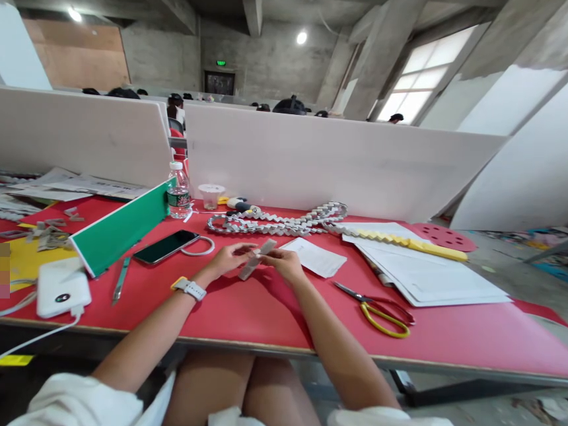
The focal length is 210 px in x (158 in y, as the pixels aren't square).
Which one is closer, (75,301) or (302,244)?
(75,301)

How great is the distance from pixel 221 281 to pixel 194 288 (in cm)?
9.3

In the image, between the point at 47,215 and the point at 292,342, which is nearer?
the point at 292,342

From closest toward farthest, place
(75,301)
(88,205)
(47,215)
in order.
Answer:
(75,301), (47,215), (88,205)

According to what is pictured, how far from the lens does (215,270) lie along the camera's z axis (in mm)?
371

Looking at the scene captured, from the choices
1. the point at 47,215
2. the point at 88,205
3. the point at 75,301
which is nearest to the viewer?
the point at 75,301

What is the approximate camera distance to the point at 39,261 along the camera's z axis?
34.9 cm

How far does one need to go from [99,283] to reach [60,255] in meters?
0.157

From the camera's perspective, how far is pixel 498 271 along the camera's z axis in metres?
2.117

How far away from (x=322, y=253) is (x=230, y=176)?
0.447 meters

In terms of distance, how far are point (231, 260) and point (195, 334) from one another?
0.170 metres

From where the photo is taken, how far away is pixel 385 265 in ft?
1.894

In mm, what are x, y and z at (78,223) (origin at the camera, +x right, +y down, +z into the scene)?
(-558, 36, 463)

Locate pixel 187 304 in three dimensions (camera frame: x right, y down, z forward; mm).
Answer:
(-161, 204, 312)

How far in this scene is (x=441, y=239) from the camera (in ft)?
4.570

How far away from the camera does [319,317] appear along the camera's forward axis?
13.53 inches

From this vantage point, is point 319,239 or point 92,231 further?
point 319,239

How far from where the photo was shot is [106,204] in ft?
1.828

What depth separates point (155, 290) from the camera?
0.366 metres

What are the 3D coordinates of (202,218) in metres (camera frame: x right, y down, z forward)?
(-0.264, 0.024, 0.628)

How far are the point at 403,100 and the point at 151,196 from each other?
20.300ft

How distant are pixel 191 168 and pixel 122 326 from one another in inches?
23.84

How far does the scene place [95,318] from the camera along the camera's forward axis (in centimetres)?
28.6
